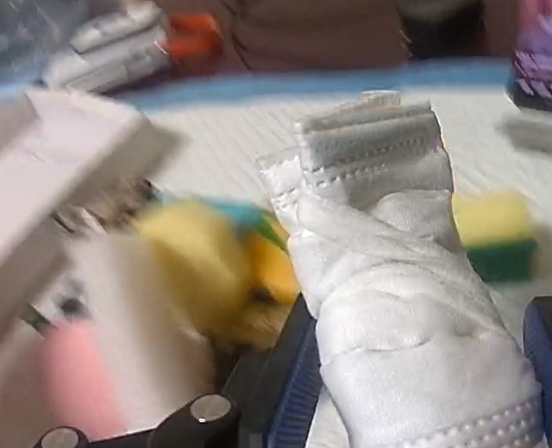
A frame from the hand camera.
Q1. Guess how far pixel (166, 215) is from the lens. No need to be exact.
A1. I'd estimate 10 inches.

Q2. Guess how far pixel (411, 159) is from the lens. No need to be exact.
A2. I'd estimate 5 inches.

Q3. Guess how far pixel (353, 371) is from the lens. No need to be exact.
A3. I'd estimate 4 inches.

